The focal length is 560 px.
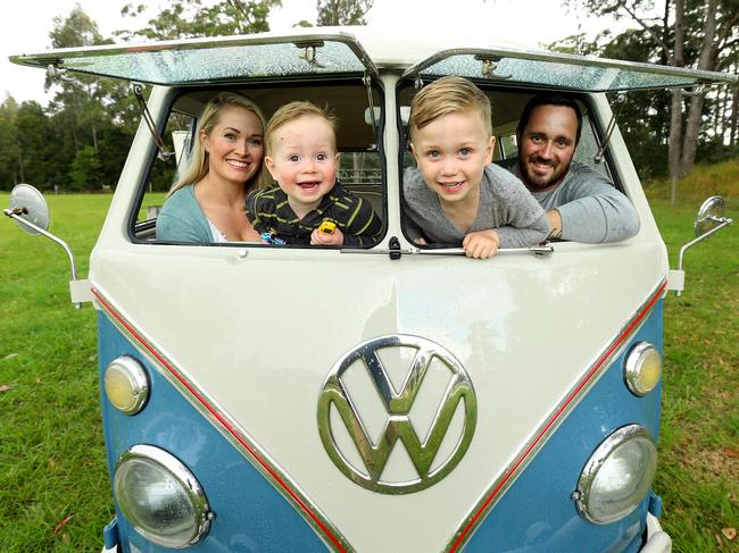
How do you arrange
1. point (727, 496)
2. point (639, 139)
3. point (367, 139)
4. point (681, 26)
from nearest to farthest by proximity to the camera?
point (727, 496), point (367, 139), point (681, 26), point (639, 139)

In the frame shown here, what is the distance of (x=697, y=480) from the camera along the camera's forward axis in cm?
281

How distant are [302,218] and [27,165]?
55.2 m

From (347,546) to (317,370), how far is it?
0.45 m

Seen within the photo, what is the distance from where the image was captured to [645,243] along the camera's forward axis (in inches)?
72.5

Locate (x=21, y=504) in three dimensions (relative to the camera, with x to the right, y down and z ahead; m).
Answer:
(-1.70, 1.11, 2.72)

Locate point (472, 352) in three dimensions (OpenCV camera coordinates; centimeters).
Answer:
(27, 20, 146)

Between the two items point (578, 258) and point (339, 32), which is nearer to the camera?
point (339, 32)

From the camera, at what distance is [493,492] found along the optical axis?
1.45 meters

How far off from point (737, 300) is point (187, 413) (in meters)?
6.11

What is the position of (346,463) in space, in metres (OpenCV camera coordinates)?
(-0.06, 0.48, 1.41)

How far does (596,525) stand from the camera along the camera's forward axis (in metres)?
1.55

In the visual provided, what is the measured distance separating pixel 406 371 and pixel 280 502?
1.59ft

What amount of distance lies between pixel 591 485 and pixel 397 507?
1.78 ft

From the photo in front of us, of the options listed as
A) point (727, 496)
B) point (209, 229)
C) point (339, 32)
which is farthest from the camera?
point (727, 496)

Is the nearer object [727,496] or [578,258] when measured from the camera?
[578,258]

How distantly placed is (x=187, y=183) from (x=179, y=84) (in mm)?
388

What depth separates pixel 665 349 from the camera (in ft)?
15.0

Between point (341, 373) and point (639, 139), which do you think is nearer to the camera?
point (341, 373)

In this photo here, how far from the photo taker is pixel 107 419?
5.64 feet

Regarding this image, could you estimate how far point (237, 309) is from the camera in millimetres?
1550

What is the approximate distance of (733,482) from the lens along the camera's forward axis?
280 centimetres

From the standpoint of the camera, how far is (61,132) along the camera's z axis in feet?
166
